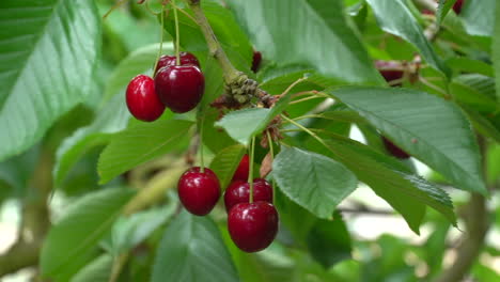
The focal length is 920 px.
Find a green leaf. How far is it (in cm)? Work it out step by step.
Pixel: (422, 129)
Edges: (343, 88), (486, 191)
Apparent size = sqrt((486 - 343)**2 + (191 - 88)**2) = 176 px
True size ~ 7.6 cm
Depth = focal length * true size / apparent size = 920 * 7.6 / 176 = 39.7 cm
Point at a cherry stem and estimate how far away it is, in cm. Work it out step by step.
Pixel: (272, 159)
Edges: (268, 130), (274, 203)
Apparent size = sqrt((274 - 268)**2 + (203 - 130)**2) = 73 px
True size ~ 3.4 cm
Depth = focal length * true size / apparent size = 920 * 3.4 / 73 = 42.8 cm
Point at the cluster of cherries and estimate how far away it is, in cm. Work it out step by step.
Pixel: (237, 204)
Edges: (184, 173), (277, 232)
Apparent size = sqrt((277 - 184)**2 + (232 - 173)**2) = 110 px
True size ~ 5.3 cm
Depth = focal length * true size / apparent size = 920 * 5.3 / 110 = 44.3 cm
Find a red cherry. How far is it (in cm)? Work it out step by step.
Pixel: (252, 225)
Edges: (235, 244), (272, 205)
Apparent size = sqrt((272 - 235)**2 + (244 - 205)**2) = 54 px
True size ~ 2.5 cm
Depth = focal length * true size / apparent size = 920 * 2.5 / 54 = 42.6 cm
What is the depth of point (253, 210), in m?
0.429
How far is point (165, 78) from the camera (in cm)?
44.0
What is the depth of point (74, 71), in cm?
42.8
